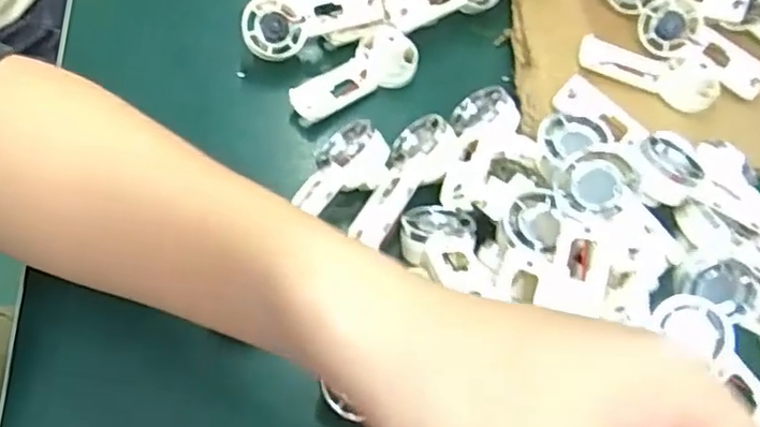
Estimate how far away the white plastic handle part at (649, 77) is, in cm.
43.8
